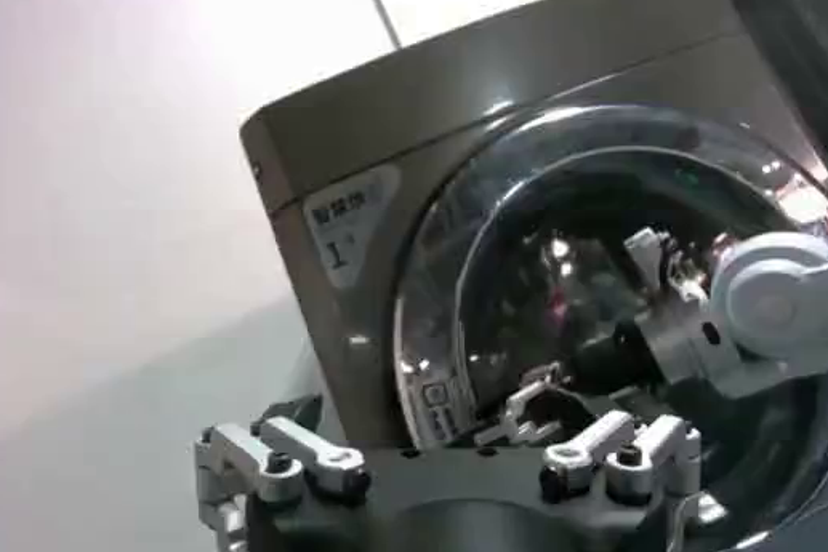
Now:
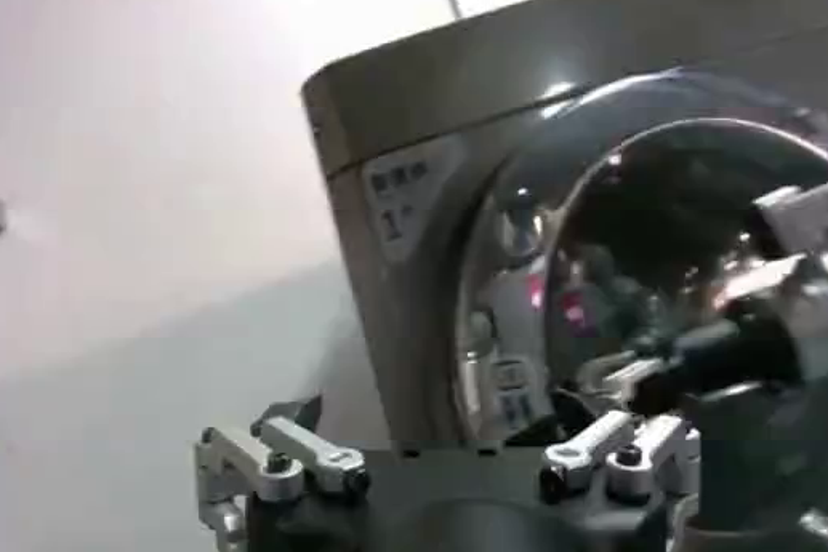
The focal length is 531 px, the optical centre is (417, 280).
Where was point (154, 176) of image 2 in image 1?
[107, 226]
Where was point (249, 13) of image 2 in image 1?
[190, 59]
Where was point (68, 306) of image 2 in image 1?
[27, 365]
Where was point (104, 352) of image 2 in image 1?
[69, 408]
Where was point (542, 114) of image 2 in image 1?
[469, 137]
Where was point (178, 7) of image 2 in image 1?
[119, 58]
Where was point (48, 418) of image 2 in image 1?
[14, 483]
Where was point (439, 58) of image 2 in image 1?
[368, 93]
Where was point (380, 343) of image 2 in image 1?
[336, 369]
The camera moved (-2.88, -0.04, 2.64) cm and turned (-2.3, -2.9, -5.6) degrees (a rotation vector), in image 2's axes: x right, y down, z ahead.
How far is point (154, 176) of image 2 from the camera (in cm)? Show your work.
Match in image 1: (107, 226)
Lens distortion: small
With the camera's turn undone = (107, 226) rotated by (2.3, 2.9, 5.6) degrees = (148, 178)
Shift in x = 148 − 154 = -6 px, too small to triangulate
Estimated depth ≈ 133.6 cm
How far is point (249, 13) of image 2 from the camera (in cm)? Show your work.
Match in image 1: (190, 59)
Lens distortion: small
With the camera's turn undone = (190, 59) rotated by (2.3, 2.9, 5.6) degrees = (241, 18)
Shift in x = 241 − 249 = -8 px, too small to triangulate
Estimated depth ≈ 145.5 cm
